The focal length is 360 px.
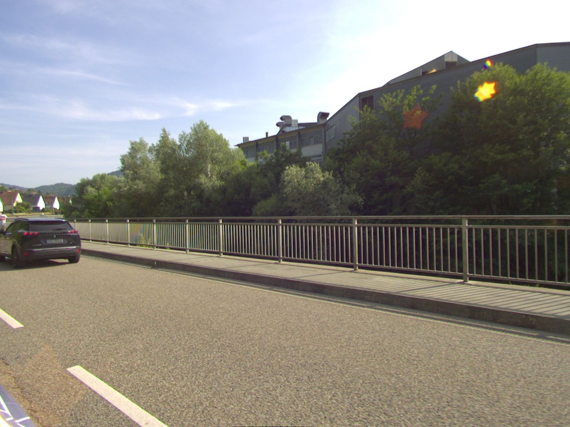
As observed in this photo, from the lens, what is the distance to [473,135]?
2754 centimetres

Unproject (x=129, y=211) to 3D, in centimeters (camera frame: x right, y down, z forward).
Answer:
(-2450, -33, 5515)

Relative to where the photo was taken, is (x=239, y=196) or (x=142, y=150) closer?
(x=239, y=196)

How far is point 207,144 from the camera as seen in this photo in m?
42.4

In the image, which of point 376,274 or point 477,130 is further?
point 376,274

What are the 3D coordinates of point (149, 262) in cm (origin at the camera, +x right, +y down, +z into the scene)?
(-420, 148, 1089)

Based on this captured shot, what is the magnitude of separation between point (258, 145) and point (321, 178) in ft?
146

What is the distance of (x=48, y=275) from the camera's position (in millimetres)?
9391

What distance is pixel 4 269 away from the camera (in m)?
10.7

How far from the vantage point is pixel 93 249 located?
10.5m

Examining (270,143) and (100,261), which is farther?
(270,143)

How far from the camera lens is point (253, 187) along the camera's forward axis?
1556 inches

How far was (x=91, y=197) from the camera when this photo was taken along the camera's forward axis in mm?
72733

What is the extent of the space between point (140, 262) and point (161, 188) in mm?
34772

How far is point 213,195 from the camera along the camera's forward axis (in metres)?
39.8

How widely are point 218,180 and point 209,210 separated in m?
7.72

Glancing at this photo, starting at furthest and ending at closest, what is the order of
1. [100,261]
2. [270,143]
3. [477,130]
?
1. [270,143]
2. [477,130]
3. [100,261]

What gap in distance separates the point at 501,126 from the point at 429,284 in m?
11.9

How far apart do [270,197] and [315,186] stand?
12165 millimetres

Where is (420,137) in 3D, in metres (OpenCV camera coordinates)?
(13.72, -7.52, 36.28)

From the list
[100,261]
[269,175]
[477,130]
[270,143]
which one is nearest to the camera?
[100,261]

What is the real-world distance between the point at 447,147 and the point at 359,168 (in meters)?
9.14

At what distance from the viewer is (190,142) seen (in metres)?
43.0
